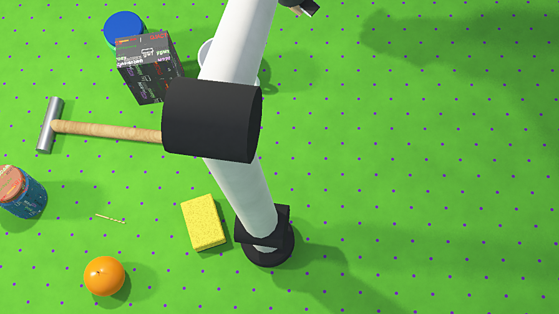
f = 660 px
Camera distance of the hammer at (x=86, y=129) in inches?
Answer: It's roughly 49.6in from the lens.
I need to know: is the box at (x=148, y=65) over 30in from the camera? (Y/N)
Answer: Y
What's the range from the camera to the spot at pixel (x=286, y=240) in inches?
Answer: Maybe 45.2in.
